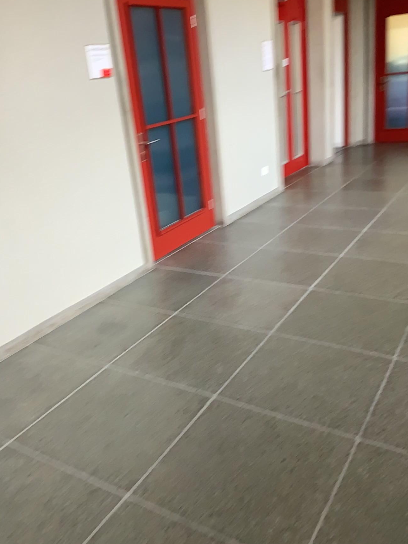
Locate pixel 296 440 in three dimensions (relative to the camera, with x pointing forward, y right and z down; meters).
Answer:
(2.16, 0.39, 0.71)

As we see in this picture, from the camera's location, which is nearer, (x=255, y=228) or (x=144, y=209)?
(x=144, y=209)

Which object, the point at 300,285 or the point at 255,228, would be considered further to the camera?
the point at 255,228

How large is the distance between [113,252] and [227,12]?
8.69ft

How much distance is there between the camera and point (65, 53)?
3.18 metres

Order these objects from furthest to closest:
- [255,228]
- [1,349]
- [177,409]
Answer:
1. [255,228]
2. [1,349]
3. [177,409]

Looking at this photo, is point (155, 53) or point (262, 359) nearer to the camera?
point (262, 359)

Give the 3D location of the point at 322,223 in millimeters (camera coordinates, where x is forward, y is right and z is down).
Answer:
(4832, 1123, -456)

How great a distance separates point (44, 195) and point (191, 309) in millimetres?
1206

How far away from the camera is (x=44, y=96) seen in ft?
10.1

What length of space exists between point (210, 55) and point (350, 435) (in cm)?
366

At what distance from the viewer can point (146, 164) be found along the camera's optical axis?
13.5ft

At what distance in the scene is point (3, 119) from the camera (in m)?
2.85

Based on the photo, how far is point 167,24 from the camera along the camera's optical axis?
13.8 ft

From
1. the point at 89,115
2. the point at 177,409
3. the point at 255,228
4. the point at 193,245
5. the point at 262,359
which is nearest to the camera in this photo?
the point at 177,409

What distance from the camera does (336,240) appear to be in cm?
439

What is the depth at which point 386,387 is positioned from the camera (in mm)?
2440

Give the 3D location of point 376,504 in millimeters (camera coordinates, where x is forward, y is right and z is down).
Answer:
(1827, 613, 824)

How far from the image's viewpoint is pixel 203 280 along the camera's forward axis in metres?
3.86

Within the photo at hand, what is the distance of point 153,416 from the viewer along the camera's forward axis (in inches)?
94.2

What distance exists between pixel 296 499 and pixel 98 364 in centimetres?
140

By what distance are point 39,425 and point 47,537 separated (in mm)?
661

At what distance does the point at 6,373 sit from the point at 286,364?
155 cm
